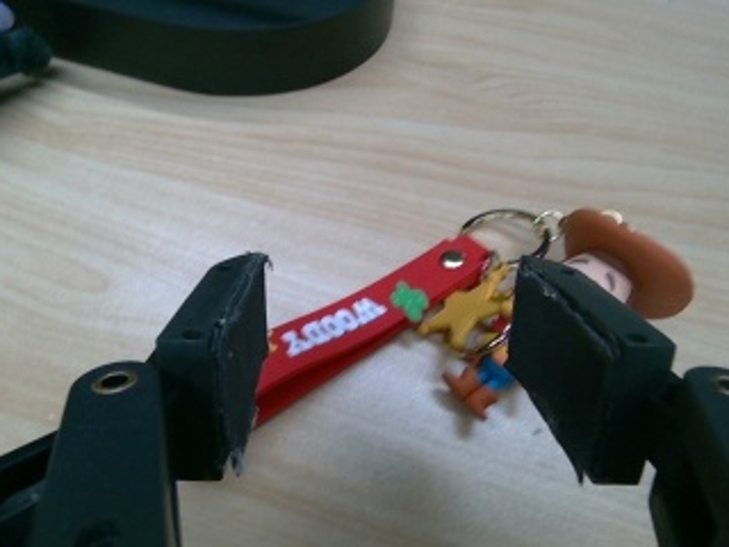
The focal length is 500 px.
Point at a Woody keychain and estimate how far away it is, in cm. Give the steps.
Location: (456, 276)
Edges: (422, 255), (498, 395)
Size in the image = √((498 - 422)² + (395 - 255)²) = 159 px
Actual size ≈ 4.8 cm
Distance = focal length · actual size / size in the image = 500 · 4.8 / 159 = 15.1 cm
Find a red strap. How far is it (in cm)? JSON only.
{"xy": [320, 343], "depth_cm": 13.4}
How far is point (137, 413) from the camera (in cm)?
6.0
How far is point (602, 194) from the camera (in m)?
0.191
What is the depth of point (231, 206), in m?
0.174
